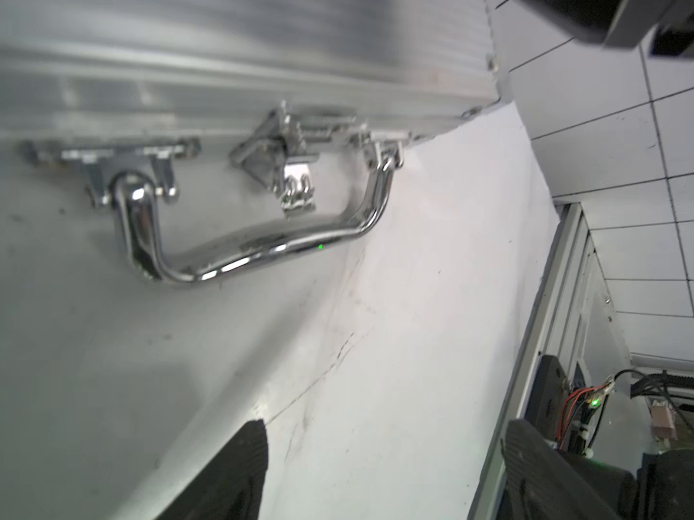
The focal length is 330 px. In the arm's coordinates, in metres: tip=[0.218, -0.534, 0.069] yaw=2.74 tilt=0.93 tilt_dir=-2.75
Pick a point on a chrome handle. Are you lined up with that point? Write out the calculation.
Chrome handle: pixel (133, 189)
Where the gripper would land if it went straight down: (290, 396)
Offset right in the picture: about -0.059 m
Offset up in the picture: about 0.063 m
Picture right, in the arm's axes = (cos(yaw), sin(yaw)) = (cos(2.74), sin(2.74)) = (-0.920, 0.391)
Picture up, in the arm's axes = (-sin(yaw), cos(yaw)) = (-0.391, -0.920)
Move = offset right * picture right + offset up * picture up = -0.059 * (-0.920, 0.391) + 0.063 * (-0.391, -0.920) = (0.030, -0.081) m
New position = tip + move = (0.218, -0.534) + (0.030, -0.081) = (0.248, -0.615) m
Length of the move = sqrt(0.030^2 + (-0.081)^2) = 0.086 m
Lined up (within 0.02 m)? 0.086 >= 0.02, so no
